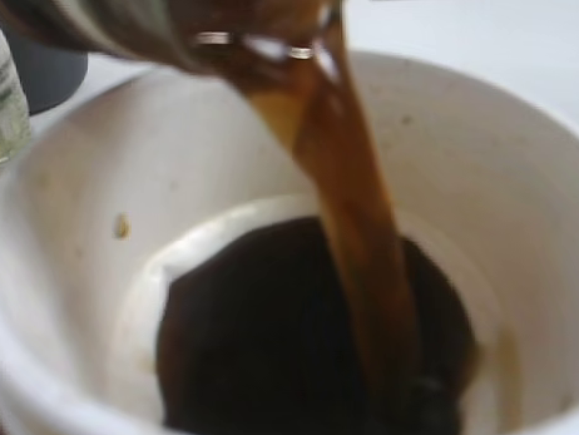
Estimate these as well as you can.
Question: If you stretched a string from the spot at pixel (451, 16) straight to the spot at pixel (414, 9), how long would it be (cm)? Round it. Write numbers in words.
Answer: Three centimetres

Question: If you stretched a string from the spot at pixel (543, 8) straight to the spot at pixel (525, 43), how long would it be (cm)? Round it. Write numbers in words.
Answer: Seven centimetres

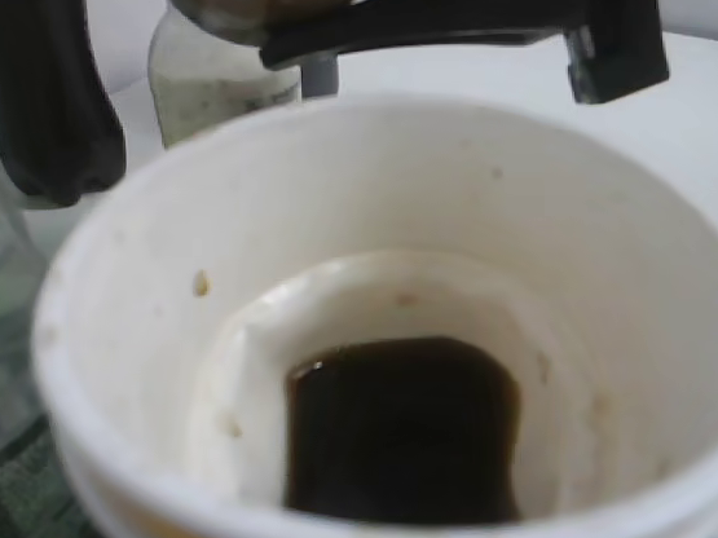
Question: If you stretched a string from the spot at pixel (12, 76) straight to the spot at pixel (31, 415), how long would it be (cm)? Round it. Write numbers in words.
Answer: Twenty-two centimetres

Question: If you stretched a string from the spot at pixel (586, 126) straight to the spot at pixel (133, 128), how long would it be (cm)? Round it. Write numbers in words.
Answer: Twenty-nine centimetres

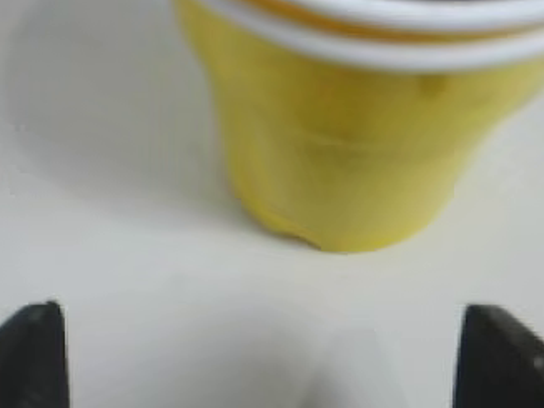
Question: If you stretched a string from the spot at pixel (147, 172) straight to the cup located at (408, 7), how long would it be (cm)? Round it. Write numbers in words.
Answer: Nine centimetres

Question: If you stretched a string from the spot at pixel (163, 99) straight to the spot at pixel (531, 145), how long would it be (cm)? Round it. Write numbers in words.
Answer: Seven centimetres

